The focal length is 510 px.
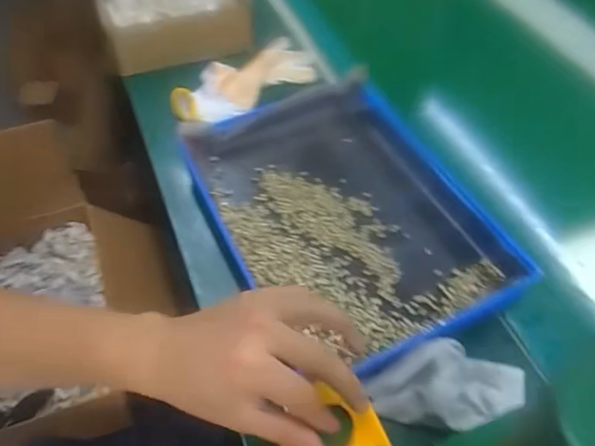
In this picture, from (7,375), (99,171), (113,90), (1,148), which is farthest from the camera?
(113,90)

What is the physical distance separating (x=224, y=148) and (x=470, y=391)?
1.205 ft

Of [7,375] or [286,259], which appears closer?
[7,375]

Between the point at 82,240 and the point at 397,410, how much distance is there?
843 millimetres

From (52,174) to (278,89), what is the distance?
645 millimetres

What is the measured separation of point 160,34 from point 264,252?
1.299 ft

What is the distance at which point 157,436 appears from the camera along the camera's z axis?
0.75 meters

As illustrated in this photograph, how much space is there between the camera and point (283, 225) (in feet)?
1.73

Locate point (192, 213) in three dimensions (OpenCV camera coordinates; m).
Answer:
(-0.111, -0.010, 0.539)

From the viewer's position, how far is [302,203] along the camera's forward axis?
546 millimetres

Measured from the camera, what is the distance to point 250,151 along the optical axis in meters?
0.60

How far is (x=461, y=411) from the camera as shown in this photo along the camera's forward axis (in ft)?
1.27

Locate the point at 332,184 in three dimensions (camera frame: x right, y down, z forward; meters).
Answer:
(0.039, -0.043, 0.562)

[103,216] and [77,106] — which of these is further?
[77,106]

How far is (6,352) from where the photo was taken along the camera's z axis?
0.38 metres

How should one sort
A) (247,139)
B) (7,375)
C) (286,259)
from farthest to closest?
(247,139), (286,259), (7,375)

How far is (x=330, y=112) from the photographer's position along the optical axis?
0.62 m

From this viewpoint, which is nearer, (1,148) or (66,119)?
(1,148)

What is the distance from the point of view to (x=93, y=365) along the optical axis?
36.4cm

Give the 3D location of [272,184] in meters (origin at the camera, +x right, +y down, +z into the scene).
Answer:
(-0.028, -0.043, 0.563)

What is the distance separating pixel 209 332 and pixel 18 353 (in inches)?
6.06

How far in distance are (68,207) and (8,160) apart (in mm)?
152

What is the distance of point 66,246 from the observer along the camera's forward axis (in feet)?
3.48
